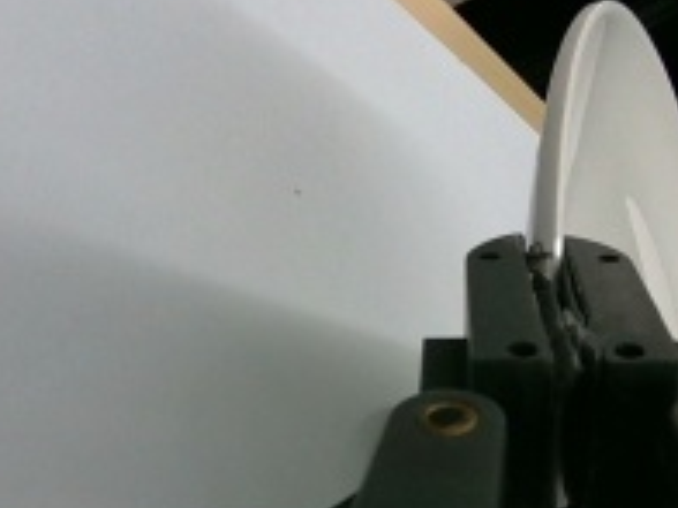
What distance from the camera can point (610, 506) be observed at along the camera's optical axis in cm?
8.0

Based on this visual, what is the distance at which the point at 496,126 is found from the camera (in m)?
0.460

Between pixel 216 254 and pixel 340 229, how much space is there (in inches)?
2.62

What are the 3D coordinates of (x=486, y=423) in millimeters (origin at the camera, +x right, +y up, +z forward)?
(14, -16, 70)

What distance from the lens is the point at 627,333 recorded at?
84 millimetres

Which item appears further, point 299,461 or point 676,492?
point 299,461

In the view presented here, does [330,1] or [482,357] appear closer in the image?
[482,357]

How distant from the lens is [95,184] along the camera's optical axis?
0.207m

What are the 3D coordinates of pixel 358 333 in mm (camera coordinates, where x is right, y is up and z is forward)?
(8, -28, 272)

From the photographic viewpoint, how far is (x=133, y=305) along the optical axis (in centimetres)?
20.2

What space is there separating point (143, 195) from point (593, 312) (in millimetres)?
155

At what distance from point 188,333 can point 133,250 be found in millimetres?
26

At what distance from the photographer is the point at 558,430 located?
8.5 cm

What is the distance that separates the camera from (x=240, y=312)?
230 mm

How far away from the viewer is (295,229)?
266mm

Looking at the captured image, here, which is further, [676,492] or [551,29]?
[551,29]

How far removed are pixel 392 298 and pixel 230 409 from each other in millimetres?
102
